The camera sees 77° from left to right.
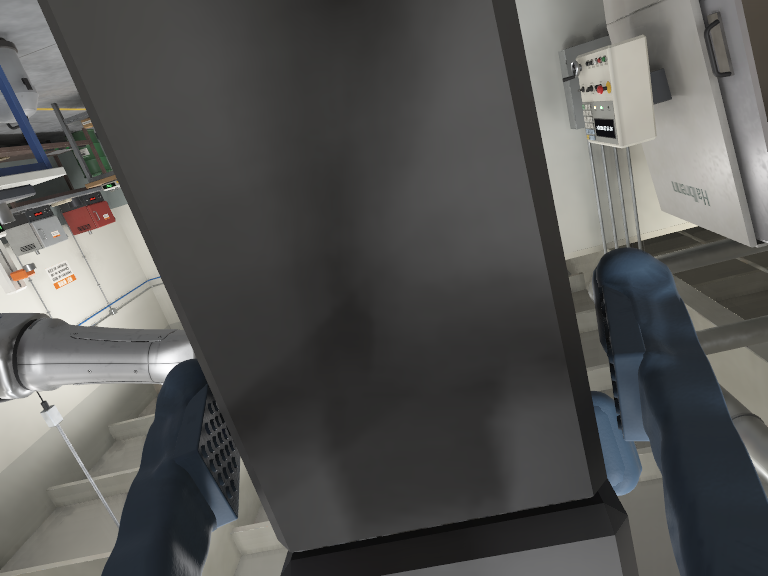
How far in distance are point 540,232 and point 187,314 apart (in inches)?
2.44

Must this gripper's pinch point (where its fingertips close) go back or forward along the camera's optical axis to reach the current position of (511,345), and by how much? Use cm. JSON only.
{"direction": "back", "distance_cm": 5.1}

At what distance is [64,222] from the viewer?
6901 mm

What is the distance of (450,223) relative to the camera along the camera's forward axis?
0.256ft

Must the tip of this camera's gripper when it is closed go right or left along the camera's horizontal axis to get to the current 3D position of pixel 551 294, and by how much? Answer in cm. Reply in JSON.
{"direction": "right", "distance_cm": 2.2}

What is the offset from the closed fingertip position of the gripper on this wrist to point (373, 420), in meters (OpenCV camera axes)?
(-0.008, 0.008, -0.044)

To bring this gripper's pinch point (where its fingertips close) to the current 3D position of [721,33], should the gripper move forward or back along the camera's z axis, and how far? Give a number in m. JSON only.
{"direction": "forward", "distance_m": 1.710}

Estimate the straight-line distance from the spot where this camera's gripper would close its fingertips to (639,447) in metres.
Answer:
4.522

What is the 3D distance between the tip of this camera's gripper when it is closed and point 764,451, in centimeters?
234.8

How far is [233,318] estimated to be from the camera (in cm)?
8.6

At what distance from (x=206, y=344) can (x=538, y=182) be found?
0.208 ft

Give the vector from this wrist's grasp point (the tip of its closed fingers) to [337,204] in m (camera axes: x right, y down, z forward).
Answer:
(-0.013, -0.030, -0.056)

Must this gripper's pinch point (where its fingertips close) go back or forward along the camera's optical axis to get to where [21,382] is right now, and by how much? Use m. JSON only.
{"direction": "forward", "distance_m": 0.409}

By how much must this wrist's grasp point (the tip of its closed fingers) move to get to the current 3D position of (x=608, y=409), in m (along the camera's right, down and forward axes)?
(0.065, 0.021, 0.017)

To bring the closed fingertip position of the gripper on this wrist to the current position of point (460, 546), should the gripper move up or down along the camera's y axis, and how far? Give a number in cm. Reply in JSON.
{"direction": "down", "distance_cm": 3.5}

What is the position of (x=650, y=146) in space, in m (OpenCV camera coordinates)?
(1.520, -0.807, 2.768)

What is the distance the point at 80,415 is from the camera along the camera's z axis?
248.95 inches

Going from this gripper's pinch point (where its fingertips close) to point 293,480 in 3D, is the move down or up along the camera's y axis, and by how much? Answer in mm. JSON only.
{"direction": "down", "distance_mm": 21}

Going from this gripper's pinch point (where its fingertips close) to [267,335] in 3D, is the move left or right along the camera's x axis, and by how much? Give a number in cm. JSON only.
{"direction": "left", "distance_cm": 2.6}

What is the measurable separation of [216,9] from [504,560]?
109 millimetres
